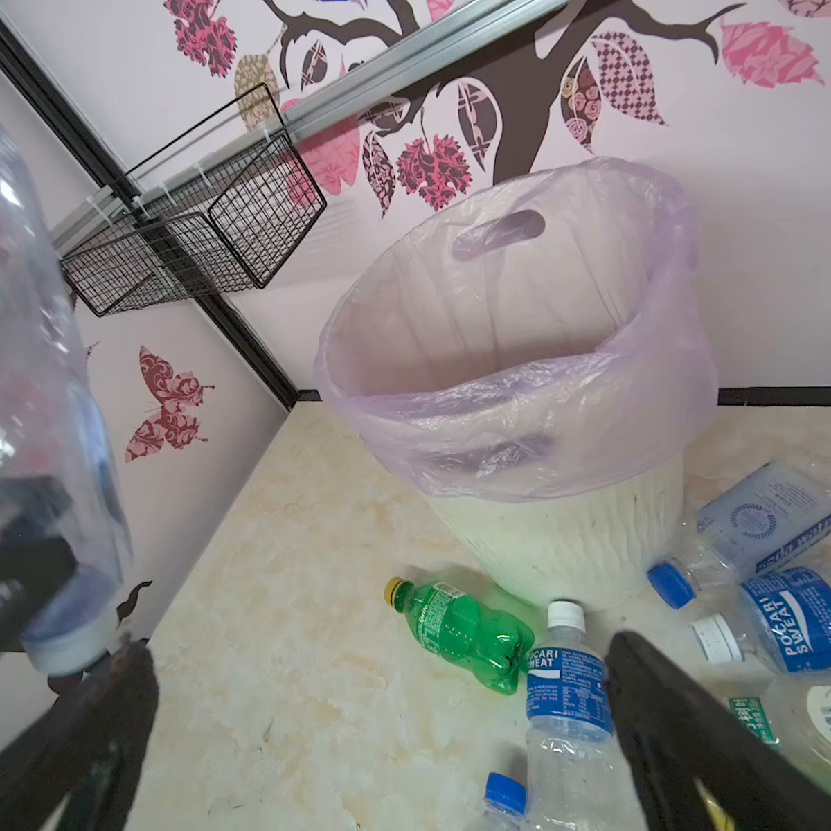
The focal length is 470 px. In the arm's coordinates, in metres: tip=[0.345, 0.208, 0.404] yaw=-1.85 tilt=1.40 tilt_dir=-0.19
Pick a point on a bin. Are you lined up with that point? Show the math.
Bin: pixel (663, 309)
Where the gripper would land if lowered vertically: below the picture
Gap right in the picture ≈ 0.122 m
Gap up in the picture ≈ 0.163 m
Picture right, in the arm's axes = (cos(yaw), sin(yaw)) = (cos(-1.85), sin(-1.85)) = (-0.276, -0.961)
Picture up, in the arm's axes = (-sin(yaw), cos(yaw)) = (0.961, -0.276)
Move = gap right · picture right + gap up · picture up = 0.122 · (-0.276, -0.961) + 0.163 · (0.961, -0.276) = (0.123, -0.162) m
New position = tip + move = (0.345, 0.208) + (0.123, -0.162) = (0.468, 0.046) m
Distance to move = √(0.123² + (-0.162)²) = 0.203 m
Lined up (within 0.02 m)? 0.203 ≥ 0.02, so no
